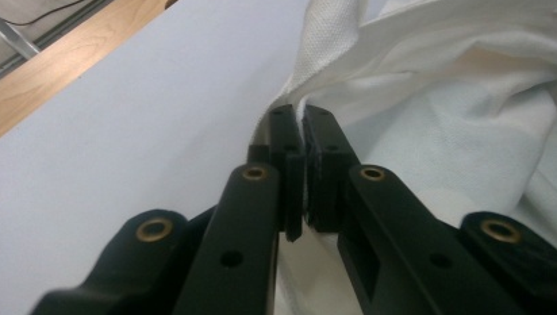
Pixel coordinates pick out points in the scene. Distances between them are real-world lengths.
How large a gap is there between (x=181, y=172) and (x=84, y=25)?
10.12 inches

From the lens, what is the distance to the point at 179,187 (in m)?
0.212

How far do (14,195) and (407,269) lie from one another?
10.84 inches

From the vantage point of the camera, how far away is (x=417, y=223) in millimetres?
61

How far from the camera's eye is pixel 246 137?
22.8 centimetres

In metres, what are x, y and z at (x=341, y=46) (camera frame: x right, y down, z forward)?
(0.025, -0.044, 0.116)

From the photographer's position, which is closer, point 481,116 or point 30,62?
point 481,116

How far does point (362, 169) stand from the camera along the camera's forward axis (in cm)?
8.0

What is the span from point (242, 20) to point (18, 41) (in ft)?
4.763

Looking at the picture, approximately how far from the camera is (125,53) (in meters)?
0.281

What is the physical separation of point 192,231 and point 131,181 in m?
0.172

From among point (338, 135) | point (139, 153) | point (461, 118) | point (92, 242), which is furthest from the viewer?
point (139, 153)

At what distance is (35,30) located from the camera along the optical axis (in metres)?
1.322

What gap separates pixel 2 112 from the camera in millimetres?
280

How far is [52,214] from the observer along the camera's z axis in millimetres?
207

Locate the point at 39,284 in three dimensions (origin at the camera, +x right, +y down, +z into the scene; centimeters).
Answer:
(-15.2, 8.1, 18.5)

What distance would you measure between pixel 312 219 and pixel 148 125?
0.195 m

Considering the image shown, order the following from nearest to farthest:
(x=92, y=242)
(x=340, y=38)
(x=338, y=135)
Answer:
(x=338, y=135)
(x=340, y=38)
(x=92, y=242)

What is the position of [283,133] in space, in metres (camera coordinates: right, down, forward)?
(0.002, -0.008, 0.097)

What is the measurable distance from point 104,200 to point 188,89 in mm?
111

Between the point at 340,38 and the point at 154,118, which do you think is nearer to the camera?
the point at 340,38

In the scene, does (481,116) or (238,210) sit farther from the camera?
(481,116)

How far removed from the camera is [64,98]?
10.19 inches
